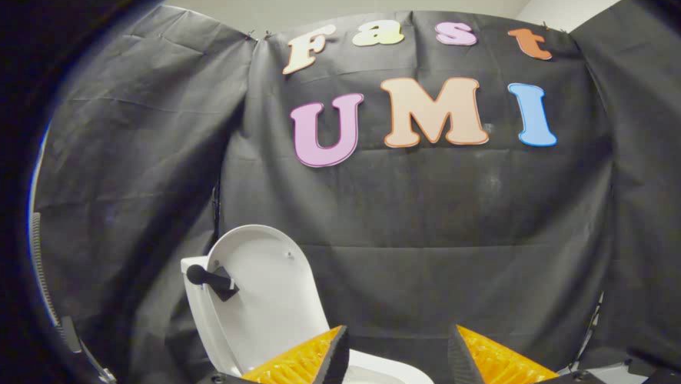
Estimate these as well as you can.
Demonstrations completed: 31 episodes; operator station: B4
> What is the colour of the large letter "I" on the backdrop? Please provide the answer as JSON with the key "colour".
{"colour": "blue"}
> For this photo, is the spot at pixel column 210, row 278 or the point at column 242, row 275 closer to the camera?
the spot at pixel column 210, row 278
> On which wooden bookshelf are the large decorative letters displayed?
None; they are on a dark cloth backdrop.
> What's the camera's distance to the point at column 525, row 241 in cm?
approx. 65.4cm
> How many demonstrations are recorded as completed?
31 episodes
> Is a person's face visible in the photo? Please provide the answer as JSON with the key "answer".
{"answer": "no"}
